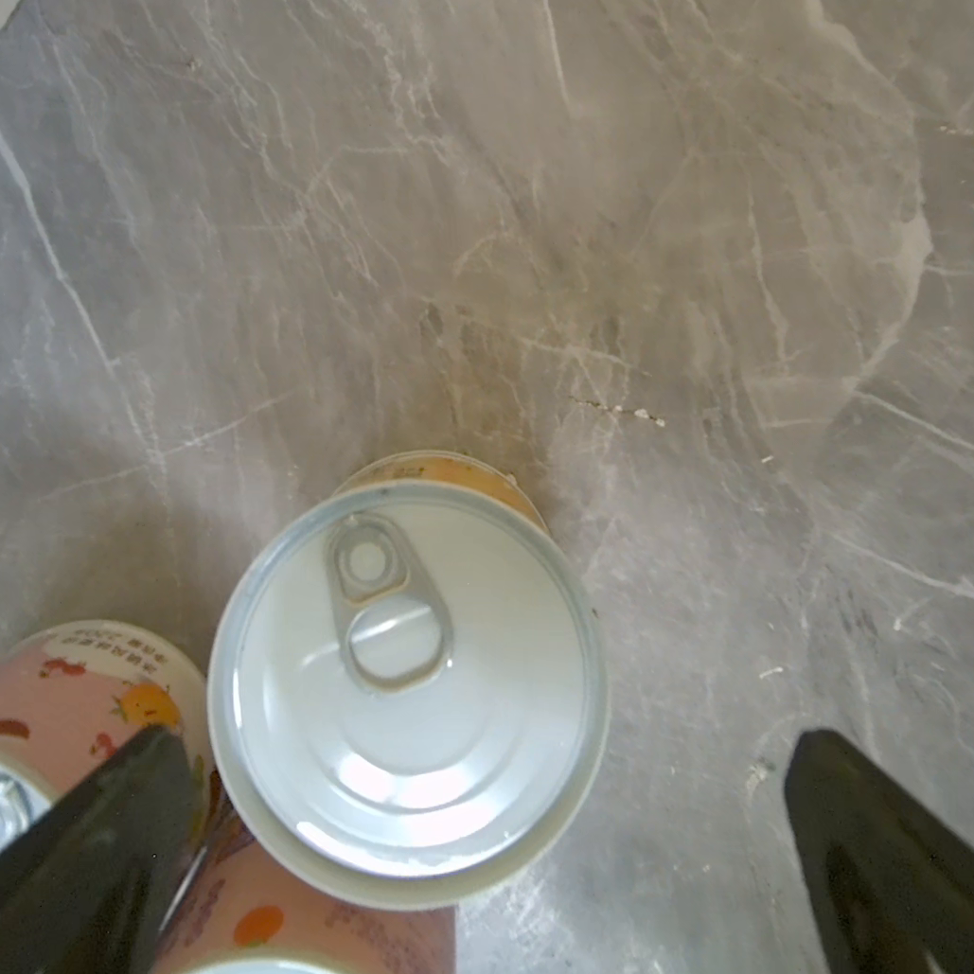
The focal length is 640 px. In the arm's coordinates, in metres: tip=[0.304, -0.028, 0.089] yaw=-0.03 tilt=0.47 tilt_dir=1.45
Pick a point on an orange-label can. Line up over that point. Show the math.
Orange-label can: at (403, 679)
Going straight down, the gripper lands at: (471, 688)
Offset right in the image ≈ -0.013 m
Offset up in the image ≈ 0.002 m
Image right, in the arm's axes = (cos(yaw), sin(yaw)) = (cos(-0.03), sin(-0.03)) = (1.000, -0.030)
Image up, in the arm's axes = (-sin(yaw), cos(yaw)) = (0.030, 1.000)
Move = offset right * image right + offset up * image up = -0.013 * (1.000, -0.030) + 0.002 * (0.030, 1.000) = (-0.013, 0.002) m
Target = tip + move = (0.304, -0.028) + (-0.013, 0.002) = (0.291, -0.026) m
Length of the move = sqrt((-0.013)^2 + 0.002^2) = 0.013 m
Lined up to begin with (within 0.02 m)? 0.013 < 0.02, so yes
